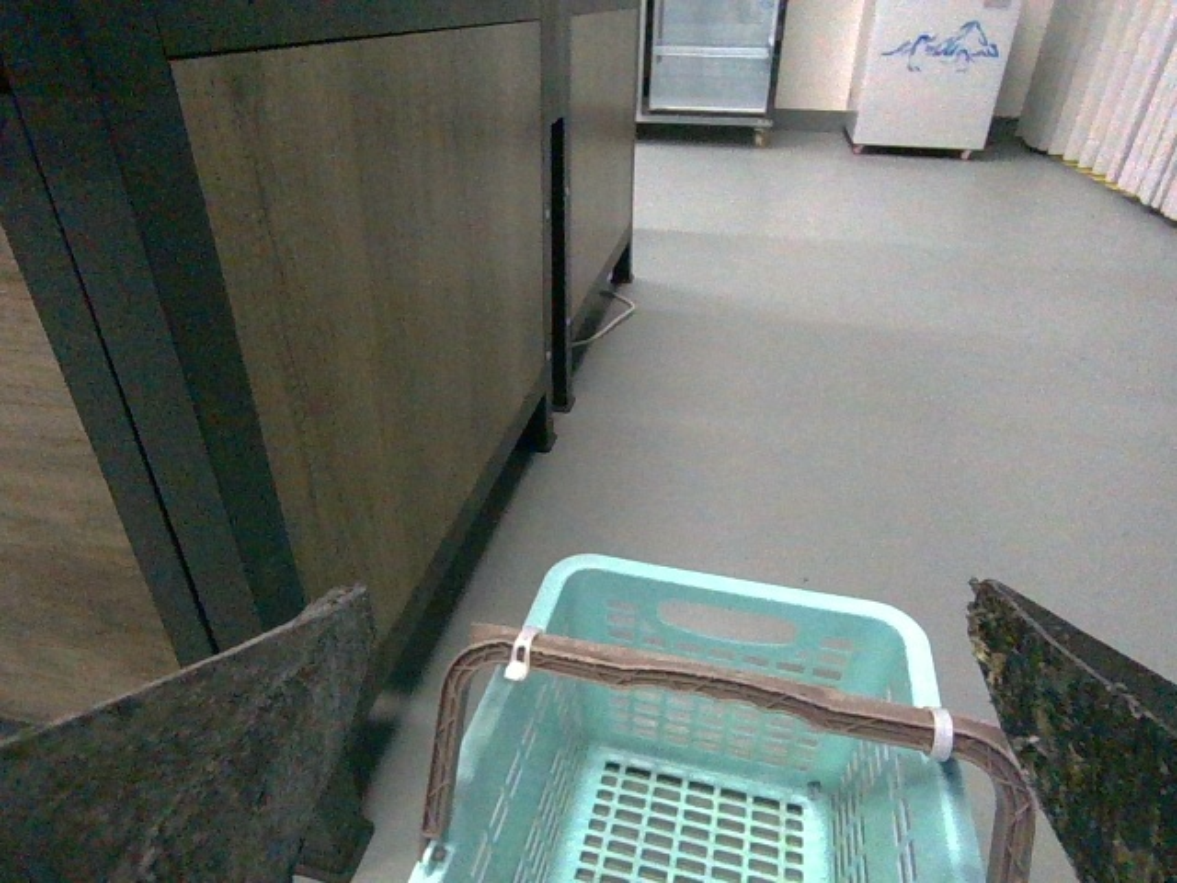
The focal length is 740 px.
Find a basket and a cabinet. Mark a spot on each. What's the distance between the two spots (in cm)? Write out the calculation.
Basket: at (607, 617), depth ~ 60.5 cm
Cabinet: at (368, 276), depth ~ 48.8 cm
Gap in the image plane ~ 30.0 cm
Depth gap = 60.5 - 48.8 = 11.7 cm
Distance = sqrt(gap in the image plane**2 + depth gap**2) = sqrt(30.0**2 + 11.7**2) = 32.2 cm
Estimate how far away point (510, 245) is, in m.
0.819
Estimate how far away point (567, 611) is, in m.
0.575
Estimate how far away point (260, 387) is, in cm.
38.0
